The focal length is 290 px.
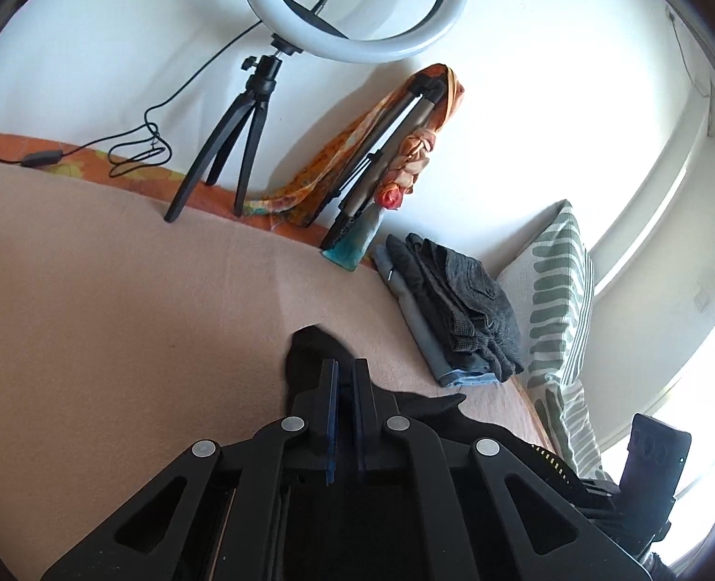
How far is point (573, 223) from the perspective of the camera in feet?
2.032

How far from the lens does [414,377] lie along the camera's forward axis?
13.36 inches

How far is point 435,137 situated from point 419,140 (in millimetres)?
26

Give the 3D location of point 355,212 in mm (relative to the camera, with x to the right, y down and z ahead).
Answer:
(-2, -107, 385)

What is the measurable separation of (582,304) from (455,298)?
75.7cm

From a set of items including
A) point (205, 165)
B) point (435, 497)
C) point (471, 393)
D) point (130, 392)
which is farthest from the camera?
point (471, 393)

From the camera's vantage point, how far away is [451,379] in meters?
0.352

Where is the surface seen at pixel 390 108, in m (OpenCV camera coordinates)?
(0.047, -0.247, 0.333)

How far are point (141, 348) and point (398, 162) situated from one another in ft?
1.107

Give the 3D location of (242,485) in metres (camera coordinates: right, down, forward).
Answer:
(-0.026, 0.045, 0.051)

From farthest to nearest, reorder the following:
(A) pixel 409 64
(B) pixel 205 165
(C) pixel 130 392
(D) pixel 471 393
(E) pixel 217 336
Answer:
(D) pixel 471 393 > (A) pixel 409 64 > (B) pixel 205 165 > (E) pixel 217 336 > (C) pixel 130 392

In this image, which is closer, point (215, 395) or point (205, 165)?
point (215, 395)

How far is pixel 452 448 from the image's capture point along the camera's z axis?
2.76 inches

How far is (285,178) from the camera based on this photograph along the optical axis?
399mm

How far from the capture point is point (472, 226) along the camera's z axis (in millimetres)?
604

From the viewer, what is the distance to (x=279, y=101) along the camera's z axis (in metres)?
0.310

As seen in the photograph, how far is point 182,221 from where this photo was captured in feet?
0.883

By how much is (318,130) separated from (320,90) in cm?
6.1

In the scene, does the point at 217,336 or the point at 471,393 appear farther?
the point at 471,393

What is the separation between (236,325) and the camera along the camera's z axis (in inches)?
9.10

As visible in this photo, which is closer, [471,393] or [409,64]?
[409,64]

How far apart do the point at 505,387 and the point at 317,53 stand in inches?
24.05

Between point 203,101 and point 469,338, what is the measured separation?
18.20 inches
